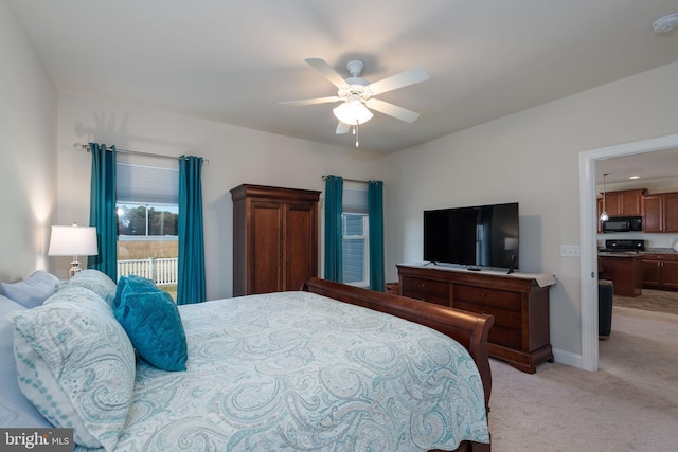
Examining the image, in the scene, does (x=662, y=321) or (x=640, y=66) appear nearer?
(x=640, y=66)

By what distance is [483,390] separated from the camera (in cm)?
159

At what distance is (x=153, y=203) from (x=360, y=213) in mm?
2973

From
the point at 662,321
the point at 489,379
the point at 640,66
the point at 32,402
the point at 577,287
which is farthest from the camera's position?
the point at 662,321

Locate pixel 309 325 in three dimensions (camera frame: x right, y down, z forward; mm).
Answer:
(-174, 594, 1858)

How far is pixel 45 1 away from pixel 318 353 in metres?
2.63

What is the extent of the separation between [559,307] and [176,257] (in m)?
4.28

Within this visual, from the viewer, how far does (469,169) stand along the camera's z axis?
4.11 metres

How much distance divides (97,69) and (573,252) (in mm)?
4733

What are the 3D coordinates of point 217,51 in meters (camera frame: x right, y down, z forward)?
(-0.93, -1.35, 2.40)

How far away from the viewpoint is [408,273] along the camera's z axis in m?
4.16

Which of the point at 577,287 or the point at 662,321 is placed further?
the point at 662,321

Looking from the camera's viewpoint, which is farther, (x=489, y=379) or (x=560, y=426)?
(x=560, y=426)

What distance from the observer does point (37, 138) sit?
94.5 inches

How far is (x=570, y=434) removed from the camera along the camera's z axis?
2.04 meters

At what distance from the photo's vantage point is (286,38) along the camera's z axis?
2.24 metres

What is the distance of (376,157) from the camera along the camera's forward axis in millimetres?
5355

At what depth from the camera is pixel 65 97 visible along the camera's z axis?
3094mm

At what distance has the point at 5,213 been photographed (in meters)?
1.80

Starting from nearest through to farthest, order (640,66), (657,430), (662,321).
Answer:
(657,430) < (640,66) < (662,321)

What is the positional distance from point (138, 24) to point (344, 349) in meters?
2.47

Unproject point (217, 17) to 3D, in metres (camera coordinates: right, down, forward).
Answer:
(-0.79, -1.36, 2.04)

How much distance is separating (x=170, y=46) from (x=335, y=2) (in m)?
1.32
